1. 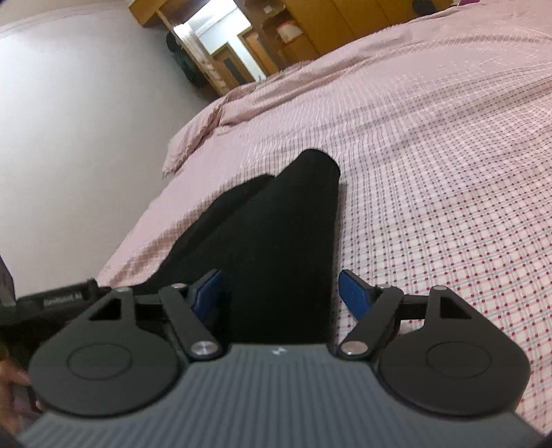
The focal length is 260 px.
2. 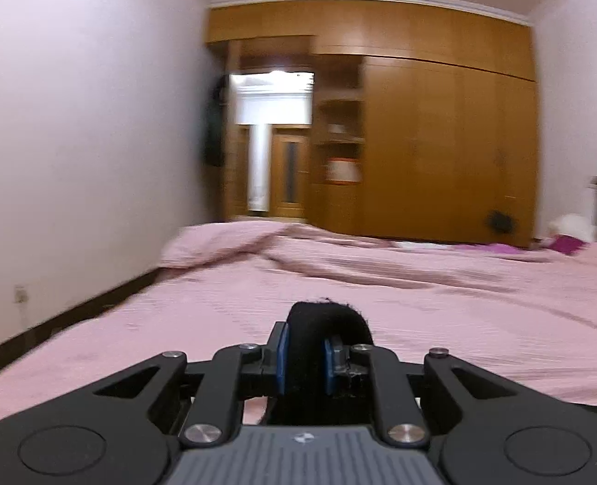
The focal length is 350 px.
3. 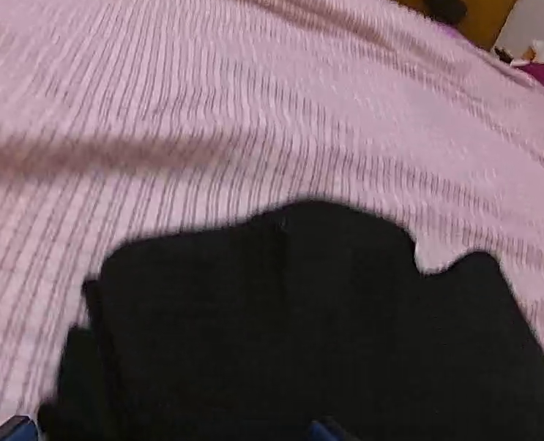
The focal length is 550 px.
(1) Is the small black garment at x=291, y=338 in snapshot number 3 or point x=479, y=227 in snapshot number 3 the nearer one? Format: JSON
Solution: {"answer": "small black garment at x=291, y=338 in snapshot number 3"}
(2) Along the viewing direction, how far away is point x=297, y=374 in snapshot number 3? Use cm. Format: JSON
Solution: {"answer_cm": 17}
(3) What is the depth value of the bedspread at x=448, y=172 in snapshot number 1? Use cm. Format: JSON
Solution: {"answer_cm": 17}
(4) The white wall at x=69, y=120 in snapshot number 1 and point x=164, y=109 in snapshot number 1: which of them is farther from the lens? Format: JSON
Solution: {"answer": "point x=164, y=109 in snapshot number 1"}
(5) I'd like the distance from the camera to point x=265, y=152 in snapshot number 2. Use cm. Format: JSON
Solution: {"answer_cm": 363}
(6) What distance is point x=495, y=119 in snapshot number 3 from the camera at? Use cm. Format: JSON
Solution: {"answer_cm": 73}
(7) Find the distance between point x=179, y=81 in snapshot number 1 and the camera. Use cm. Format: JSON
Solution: {"answer_cm": 252}
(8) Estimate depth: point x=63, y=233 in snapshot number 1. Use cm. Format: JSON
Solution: {"answer_cm": 122}
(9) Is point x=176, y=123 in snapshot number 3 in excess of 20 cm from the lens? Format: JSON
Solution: {"answer": true}
